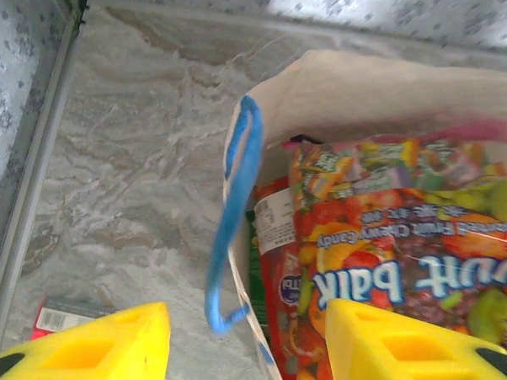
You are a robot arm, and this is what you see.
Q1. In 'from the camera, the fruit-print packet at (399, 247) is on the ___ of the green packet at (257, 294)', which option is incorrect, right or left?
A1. left

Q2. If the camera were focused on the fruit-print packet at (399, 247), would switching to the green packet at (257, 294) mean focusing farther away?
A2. yes

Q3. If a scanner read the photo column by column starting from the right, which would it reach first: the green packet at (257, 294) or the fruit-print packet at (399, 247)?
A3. the fruit-print packet

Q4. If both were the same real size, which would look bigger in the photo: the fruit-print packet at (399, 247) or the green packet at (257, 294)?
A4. the fruit-print packet

